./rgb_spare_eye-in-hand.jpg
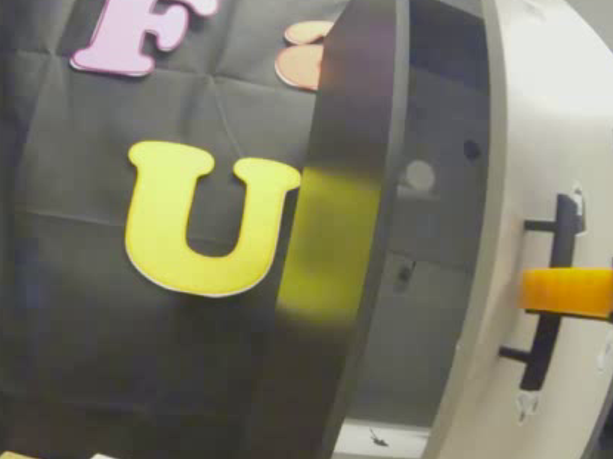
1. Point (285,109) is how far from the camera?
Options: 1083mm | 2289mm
1083mm
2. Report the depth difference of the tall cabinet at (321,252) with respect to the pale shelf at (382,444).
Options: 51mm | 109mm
109mm
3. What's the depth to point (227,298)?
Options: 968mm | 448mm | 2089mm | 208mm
968mm
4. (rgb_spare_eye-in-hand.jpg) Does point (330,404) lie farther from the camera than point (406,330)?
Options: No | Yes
No
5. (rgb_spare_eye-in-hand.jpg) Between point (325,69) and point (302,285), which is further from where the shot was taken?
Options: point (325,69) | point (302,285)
point (325,69)
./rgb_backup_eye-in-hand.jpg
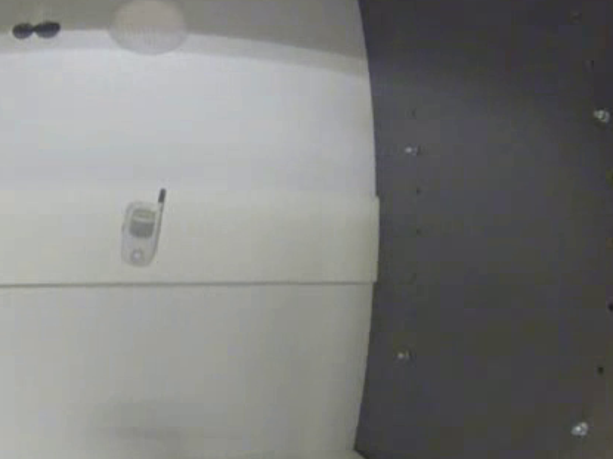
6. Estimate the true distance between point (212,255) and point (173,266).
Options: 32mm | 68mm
32mm
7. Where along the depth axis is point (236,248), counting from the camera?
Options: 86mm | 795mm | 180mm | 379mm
379mm
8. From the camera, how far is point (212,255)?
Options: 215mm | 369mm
369mm
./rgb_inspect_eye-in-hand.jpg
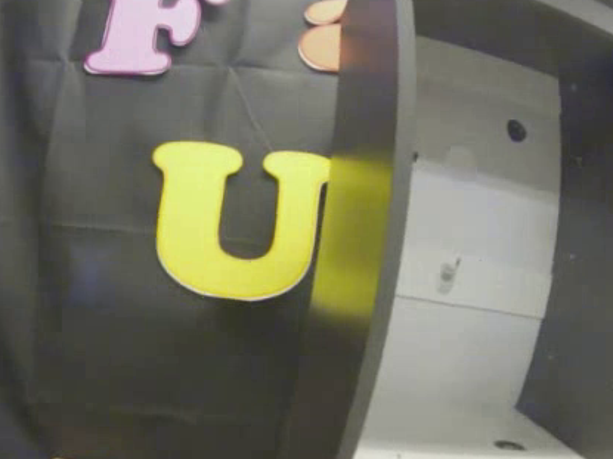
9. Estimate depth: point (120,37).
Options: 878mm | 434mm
878mm
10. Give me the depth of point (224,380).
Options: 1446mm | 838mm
838mm
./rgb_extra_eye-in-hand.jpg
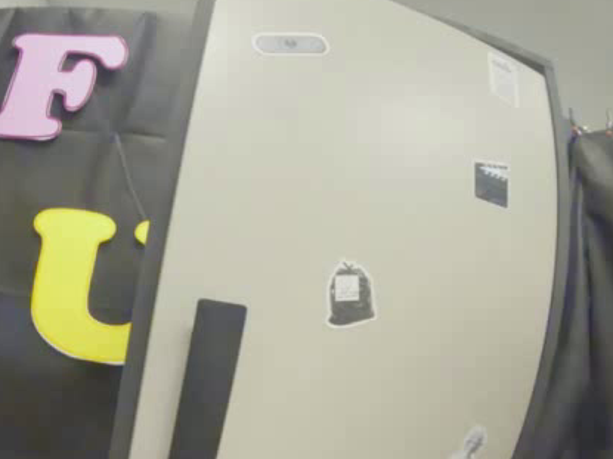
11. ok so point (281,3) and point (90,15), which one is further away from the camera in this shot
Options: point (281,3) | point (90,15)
point (90,15)
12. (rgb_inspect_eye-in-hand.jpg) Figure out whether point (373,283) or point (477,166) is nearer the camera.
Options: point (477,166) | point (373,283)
point (373,283)
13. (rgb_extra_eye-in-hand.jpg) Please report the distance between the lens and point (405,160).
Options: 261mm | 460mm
460mm
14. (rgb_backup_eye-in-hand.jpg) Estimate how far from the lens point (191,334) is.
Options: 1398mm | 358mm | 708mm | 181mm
358mm
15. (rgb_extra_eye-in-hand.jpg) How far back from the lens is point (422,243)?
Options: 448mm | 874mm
448mm
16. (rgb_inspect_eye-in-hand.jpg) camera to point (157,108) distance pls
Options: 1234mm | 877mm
877mm
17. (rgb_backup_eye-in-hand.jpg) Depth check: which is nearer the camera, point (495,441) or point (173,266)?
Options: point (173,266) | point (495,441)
point (495,441)
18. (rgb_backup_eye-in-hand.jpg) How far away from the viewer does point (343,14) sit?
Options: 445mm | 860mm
445mm
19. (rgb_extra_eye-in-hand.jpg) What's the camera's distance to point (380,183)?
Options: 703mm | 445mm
445mm
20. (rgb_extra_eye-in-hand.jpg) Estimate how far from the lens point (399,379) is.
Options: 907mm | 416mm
416mm
